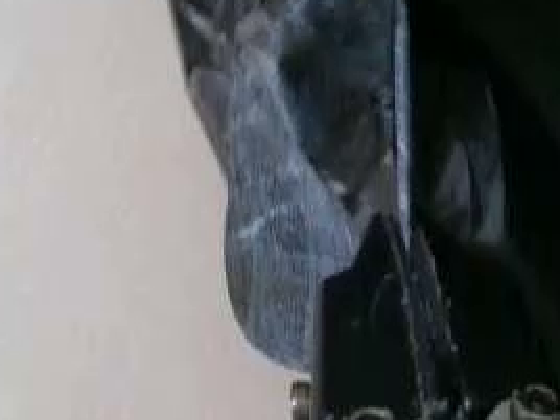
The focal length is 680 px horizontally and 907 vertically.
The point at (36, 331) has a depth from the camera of 13.7 in.
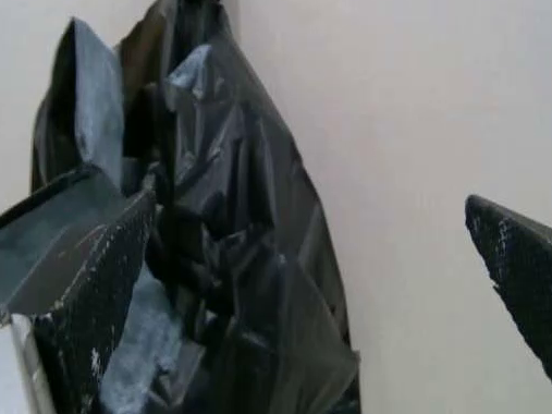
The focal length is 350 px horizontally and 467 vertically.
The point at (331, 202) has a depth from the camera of 13.9 in.
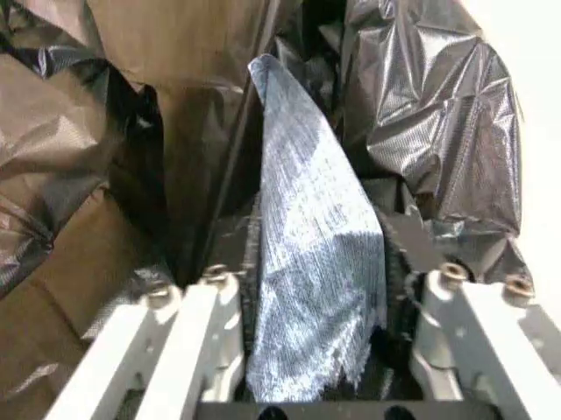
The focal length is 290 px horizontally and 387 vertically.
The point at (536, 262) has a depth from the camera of 9.0 in.
